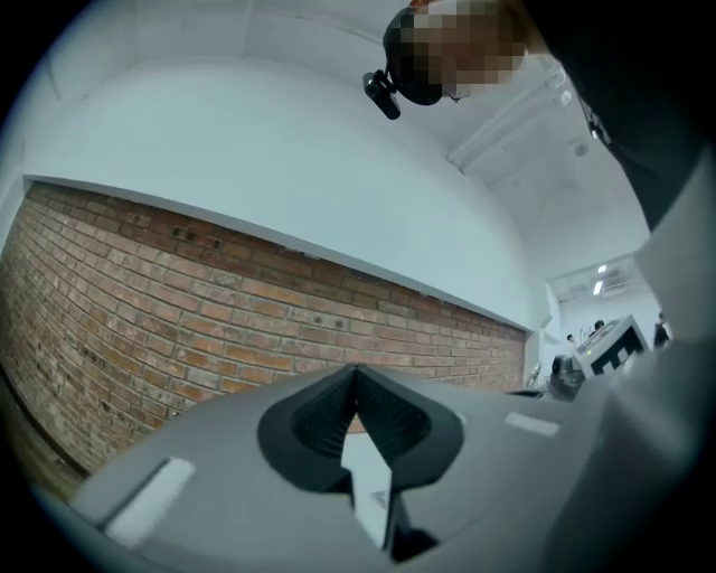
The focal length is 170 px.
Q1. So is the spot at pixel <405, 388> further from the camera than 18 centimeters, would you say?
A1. No

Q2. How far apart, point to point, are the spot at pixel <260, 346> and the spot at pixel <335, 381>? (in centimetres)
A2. 53.7

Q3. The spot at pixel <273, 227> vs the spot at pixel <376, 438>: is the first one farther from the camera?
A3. Yes

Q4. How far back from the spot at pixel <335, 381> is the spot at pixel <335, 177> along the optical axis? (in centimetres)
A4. 52.1

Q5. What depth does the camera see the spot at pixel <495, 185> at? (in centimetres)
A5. 152.6

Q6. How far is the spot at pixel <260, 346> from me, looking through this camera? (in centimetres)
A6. 50.1

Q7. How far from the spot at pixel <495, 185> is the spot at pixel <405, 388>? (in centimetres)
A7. 254.9

